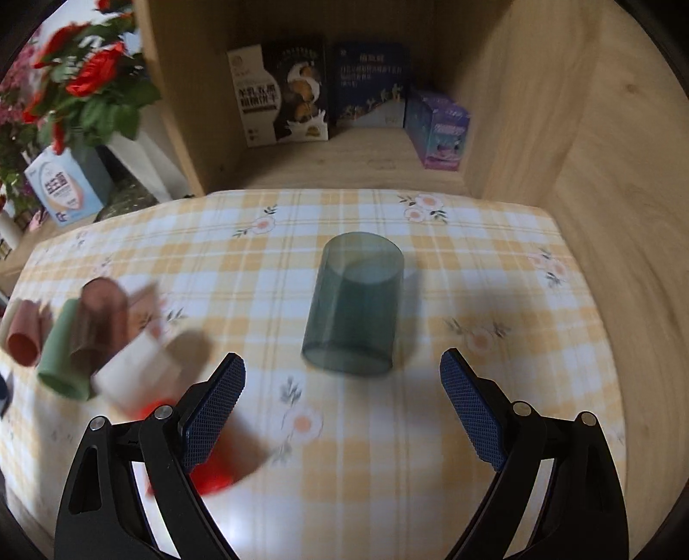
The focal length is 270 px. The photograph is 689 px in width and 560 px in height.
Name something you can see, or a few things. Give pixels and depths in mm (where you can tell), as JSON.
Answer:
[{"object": "wooden wall", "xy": [602, 172]}, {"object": "dark teal cup", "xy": [355, 306], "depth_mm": 171}]

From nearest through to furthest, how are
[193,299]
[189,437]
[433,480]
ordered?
[189,437] → [433,480] → [193,299]

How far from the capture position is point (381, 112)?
0.49 metres

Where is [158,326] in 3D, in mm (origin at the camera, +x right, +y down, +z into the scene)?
(-190, 43, 230)

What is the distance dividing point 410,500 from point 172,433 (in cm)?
17.1

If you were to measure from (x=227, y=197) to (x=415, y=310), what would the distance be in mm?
287

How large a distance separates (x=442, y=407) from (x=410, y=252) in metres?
0.16

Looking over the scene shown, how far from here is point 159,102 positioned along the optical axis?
199 mm

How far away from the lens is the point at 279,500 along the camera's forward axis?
0.14m

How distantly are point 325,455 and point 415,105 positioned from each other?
1.784 ft

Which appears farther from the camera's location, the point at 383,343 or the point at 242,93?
the point at 242,93

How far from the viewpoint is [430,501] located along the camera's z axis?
0.458 feet

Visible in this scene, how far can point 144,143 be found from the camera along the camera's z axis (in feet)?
0.86

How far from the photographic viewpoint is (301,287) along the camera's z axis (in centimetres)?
25.2

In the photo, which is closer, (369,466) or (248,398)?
(369,466)

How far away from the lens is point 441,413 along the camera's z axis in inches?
7.12

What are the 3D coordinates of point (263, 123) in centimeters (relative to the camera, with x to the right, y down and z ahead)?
(-15.0, -31.9, 43.8)

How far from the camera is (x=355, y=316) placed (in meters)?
0.17
